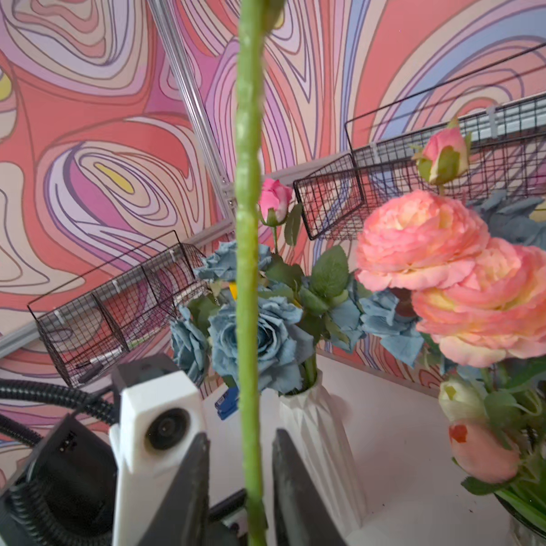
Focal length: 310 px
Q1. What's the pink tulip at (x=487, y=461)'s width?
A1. Something like 3 cm.

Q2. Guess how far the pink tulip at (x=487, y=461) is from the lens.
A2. It's about 20 cm away.

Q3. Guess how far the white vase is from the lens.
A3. About 40 cm.

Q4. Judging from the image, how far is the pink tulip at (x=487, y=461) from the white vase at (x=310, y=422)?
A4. It's about 22 cm.

